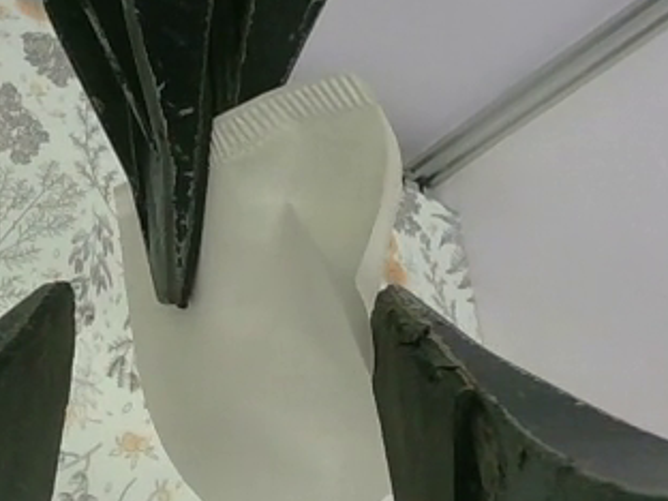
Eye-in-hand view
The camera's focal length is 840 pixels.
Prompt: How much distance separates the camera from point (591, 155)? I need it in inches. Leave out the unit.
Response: 34.2

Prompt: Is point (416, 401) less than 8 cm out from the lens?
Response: No

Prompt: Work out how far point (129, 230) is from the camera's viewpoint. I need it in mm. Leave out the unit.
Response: 203

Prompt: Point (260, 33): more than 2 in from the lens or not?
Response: Yes

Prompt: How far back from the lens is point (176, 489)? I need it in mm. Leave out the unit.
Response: 572

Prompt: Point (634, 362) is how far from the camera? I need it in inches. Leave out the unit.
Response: 30.5

